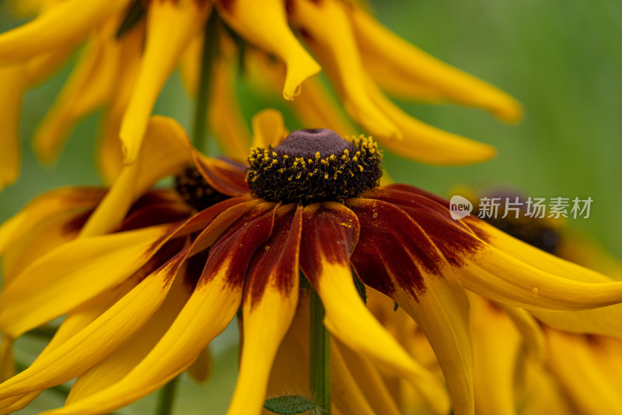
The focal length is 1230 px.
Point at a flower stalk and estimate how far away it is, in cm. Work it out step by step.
Pixel: (204, 82)
Opposite edges: (198, 149), (214, 12)
Apparent span = √((214 − 198)² + (149 − 12)²) = 138 px
Real span ≈ 2.6 cm
Depth = focal length × real span ÷ apparent span = 1230 × 2.6 ÷ 138 = 23.2 cm
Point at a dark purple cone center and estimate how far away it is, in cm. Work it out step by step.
Pixel: (314, 144)
Opposite edges: (274, 148), (354, 144)
Apparent span = √((354 − 274)² + (148 − 144)²) = 80 px
Real span ≈ 1.2 cm
Depth = focal length × real span ÷ apparent span = 1230 × 1.2 ÷ 80 = 18.4 cm
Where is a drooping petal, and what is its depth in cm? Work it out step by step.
Pixel: (191, 317)
Opposite edges: (98, 413), (274, 205)
Apparent span = √((274 − 98)² + (413 − 205)²) = 272 px
Real span ≈ 3.5 cm
Depth = focal length × real span ÷ apparent span = 1230 × 3.5 ÷ 272 = 15.8 cm
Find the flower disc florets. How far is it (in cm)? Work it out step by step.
Pixel: (315, 167)
Opposite edges: (246, 174), (380, 163)
Apparent span = √((380 − 246)² + (174 − 163)²) = 134 px
Real span ≈ 2.0 cm
Depth = focal length × real span ÷ apparent span = 1230 × 2.0 ÷ 134 = 18.4 cm
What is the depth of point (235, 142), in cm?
27.4
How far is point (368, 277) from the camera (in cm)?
16.7
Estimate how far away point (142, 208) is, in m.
0.206
